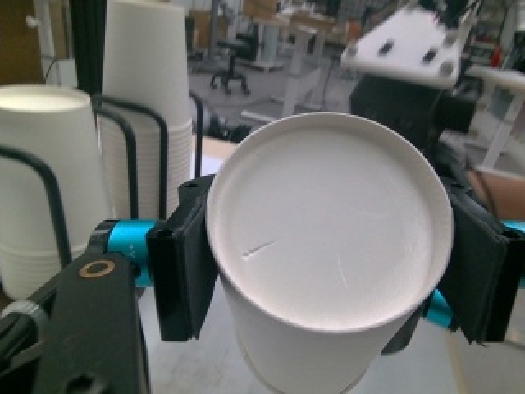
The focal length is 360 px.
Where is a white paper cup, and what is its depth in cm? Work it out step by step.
Position in the image: (330, 217)
Edges: (221, 167), (406, 320)
Apparent span = sqrt((406 - 221)^2 + (320 - 167)^2) = 240 px
Physical span: about 5.2 cm
Distance = focal length * physical span / apparent span = 360 * 5.2 / 240 = 7.8 cm
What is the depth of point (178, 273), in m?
0.075
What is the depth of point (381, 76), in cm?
16.1
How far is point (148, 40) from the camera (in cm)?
25.6
